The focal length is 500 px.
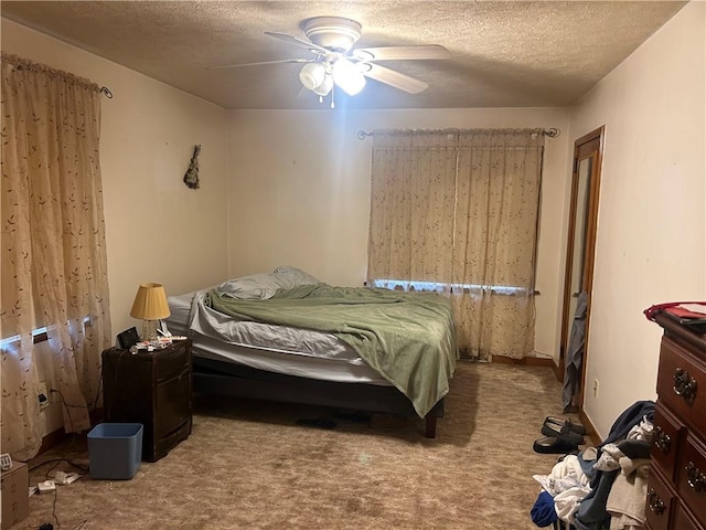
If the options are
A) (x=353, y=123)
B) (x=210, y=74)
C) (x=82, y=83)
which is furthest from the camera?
(x=353, y=123)

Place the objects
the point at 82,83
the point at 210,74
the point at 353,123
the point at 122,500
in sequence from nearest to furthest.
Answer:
the point at 122,500 < the point at 82,83 < the point at 210,74 < the point at 353,123

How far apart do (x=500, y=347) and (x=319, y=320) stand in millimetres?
2230

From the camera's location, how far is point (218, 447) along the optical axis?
3.04 meters

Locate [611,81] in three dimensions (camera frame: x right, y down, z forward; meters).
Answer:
(1.63, -1.16, 3.15)

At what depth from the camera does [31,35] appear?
2.71 meters

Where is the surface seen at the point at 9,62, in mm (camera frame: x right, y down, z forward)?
(-1733, -1021, 2529)

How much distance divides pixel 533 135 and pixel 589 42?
1.90 metres

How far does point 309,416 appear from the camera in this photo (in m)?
3.49

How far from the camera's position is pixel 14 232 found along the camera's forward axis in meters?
2.56

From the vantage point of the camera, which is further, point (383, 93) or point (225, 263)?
point (225, 263)

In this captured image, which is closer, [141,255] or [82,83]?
[82,83]

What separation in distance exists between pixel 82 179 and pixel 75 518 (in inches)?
73.2

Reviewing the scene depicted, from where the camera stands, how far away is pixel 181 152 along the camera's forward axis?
4.26m

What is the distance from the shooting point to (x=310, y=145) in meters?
5.00

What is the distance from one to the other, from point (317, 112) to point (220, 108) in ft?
3.13

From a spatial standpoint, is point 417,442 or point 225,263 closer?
point 417,442

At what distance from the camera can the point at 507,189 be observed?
4.57 m

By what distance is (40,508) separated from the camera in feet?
7.86

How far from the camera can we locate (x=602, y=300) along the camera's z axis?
3.11 m

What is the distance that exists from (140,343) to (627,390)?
106 inches

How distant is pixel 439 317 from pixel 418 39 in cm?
187

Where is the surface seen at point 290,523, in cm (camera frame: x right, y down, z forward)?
(-29, 120, 232)
